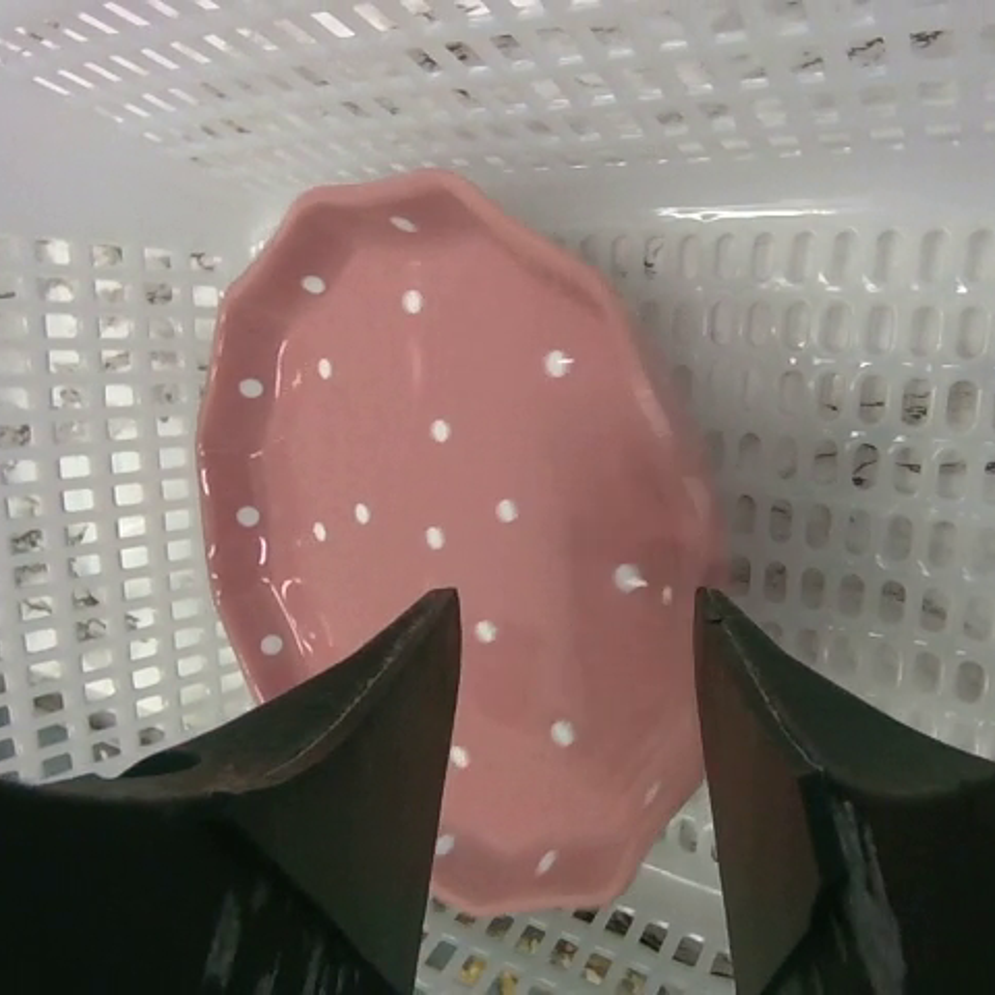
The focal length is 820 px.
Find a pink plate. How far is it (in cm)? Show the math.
Position in the image: (434, 413)
Opposite edges: (432, 172), (490, 914)
Span in the image = √((490 - 432)² + (914 - 172)²) = 744 px
True span ≈ 19.3 cm
Depth = focal length · true span / span in the image = 820 · 19.3 / 744 = 21.3 cm
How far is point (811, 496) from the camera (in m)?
0.200
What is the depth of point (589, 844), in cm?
21.8
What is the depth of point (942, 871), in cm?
4.5
